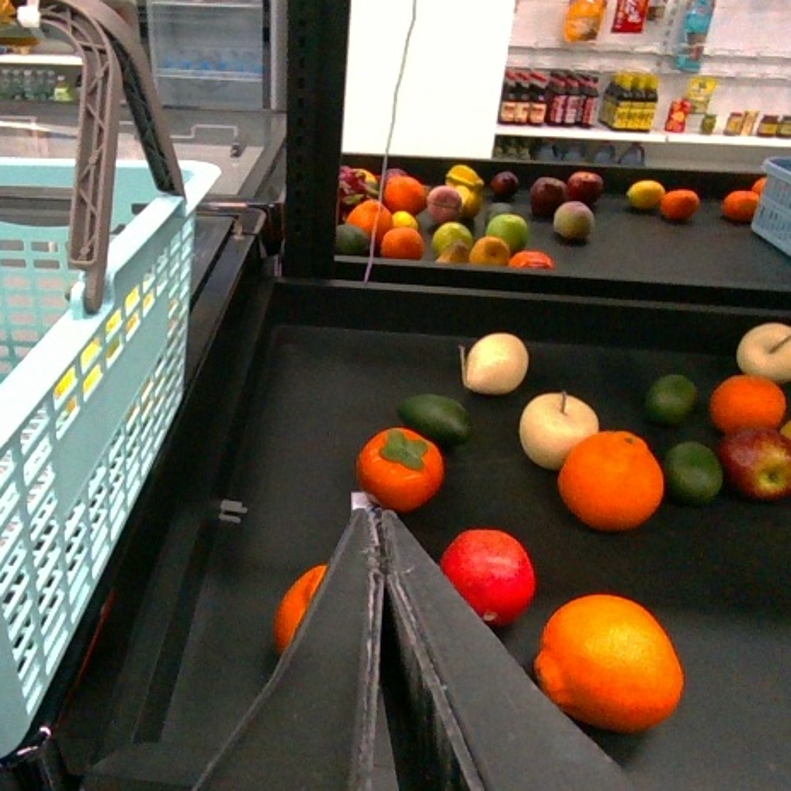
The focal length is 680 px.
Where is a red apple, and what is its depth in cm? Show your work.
Pixel: (762, 462)
Endpoints: (761, 428), (761, 500)
Size in pixels = 500 - 428 = 72 px
True size ≈ 7.5 cm
Depth = focal length * true size / size in pixels = 680 * 7.5 / 72 = 70.8 cm
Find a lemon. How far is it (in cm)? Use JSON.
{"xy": [645, 195], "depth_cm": 155.8}
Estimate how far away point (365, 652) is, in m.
0.070
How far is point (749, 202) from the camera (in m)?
1.507
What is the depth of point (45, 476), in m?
0.284
